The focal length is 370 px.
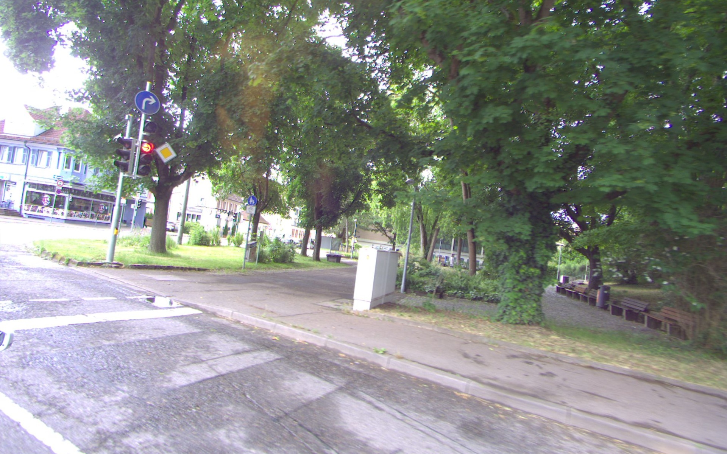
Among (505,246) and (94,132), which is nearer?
(505,246)

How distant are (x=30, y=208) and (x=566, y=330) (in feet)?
154

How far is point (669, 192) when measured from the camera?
5834 millimetres

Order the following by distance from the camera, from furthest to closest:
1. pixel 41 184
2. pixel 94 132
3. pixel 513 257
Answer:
pixel 41 184
pixel 94 132
pixel 513 257

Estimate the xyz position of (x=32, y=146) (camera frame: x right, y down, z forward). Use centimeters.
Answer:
(-3276, -862, 3677)

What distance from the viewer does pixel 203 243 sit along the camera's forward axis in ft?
97.8

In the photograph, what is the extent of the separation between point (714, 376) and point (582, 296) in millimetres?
15963

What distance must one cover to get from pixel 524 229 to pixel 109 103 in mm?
14326

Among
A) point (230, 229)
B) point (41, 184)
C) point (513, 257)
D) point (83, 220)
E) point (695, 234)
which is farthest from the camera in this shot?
point (230, 229)

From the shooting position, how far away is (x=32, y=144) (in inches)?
1432

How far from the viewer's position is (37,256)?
10.8 metres

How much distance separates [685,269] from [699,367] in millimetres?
1659

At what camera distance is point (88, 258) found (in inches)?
409

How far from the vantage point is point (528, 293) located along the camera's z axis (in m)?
8.18

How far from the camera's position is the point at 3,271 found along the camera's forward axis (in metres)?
7.69

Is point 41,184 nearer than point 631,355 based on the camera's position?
No

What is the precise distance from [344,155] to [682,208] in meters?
9.89

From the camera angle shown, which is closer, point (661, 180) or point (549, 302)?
point (661, 180)

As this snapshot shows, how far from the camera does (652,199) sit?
5927mm

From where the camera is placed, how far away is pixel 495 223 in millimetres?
7759

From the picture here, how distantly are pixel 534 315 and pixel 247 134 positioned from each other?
9571 millimetres

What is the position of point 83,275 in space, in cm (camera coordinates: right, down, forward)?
(-644, 85, 854)

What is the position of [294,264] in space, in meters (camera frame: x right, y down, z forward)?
(-3.92, 1.48, 20.75)
